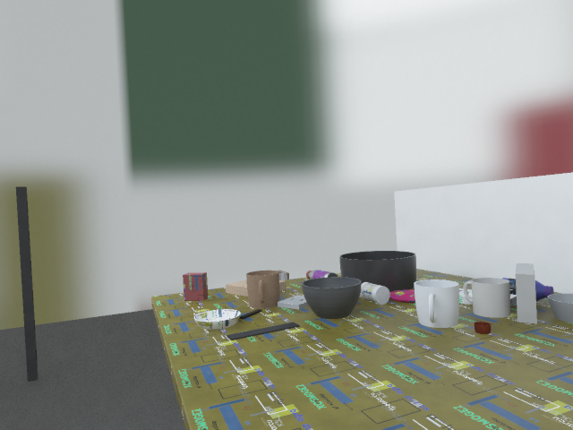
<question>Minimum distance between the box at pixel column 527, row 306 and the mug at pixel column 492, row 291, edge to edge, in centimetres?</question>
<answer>~1.3 cm</answer>
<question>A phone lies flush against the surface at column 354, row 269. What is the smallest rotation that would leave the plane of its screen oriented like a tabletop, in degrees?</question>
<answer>~89°</answer>
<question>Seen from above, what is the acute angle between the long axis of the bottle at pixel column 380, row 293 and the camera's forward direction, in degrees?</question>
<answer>~24°</answer>
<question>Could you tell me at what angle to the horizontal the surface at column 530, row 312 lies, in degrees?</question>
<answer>~90°</answer>
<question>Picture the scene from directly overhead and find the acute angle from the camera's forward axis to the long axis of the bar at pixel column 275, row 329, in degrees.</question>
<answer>~64°</answer>
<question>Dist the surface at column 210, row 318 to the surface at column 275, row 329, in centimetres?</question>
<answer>~20.1 cm</answer>
